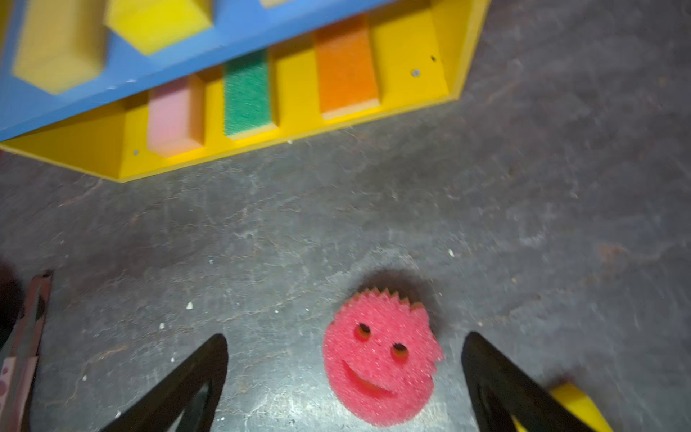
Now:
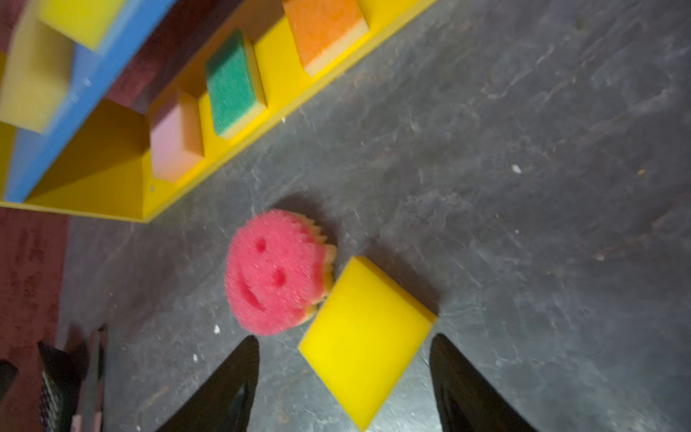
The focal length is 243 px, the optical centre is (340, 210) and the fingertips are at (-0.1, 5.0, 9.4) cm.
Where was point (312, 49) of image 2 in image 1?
[332, 103]
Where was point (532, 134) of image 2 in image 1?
[466, 233]
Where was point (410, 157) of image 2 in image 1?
[385, 217]
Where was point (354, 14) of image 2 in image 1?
[372, 92]
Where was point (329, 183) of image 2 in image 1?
[319, 214]
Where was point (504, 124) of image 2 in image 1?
[452, 219]
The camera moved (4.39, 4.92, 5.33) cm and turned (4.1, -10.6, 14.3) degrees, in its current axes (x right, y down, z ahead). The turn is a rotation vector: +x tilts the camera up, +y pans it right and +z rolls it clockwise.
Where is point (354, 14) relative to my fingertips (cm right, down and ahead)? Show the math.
Match in image 1: (372, 92)
Lens distortion: small
Corrected for the turn = (372, 92) rotated by (-4.1, 10.6, -14.3) degrees = (388, 100)
Shift in y = 100 - 14 = 86 px
Pixels from centre = 100 - 210 = -110 px
Depth = (focal length · move down - pixels from centre · move ahead) / shift = (243 · 4.92 - (-110) · 5.33) / 86 = (1195.56 - (-586.3)) / 86 = 1781.86 / 86 = 20.7 cm
Right of the camera ≈ 1.2 cm
Down from the camera ≈ -15.6 cm
Offset = (right, down, depth) - fingertips = (1.2, -15.6, 20.7) - (-0.1, 5.0, 9.4) = (1.3, -20.6, 11.3) cm
Would the fingertips close on that exact spot? no
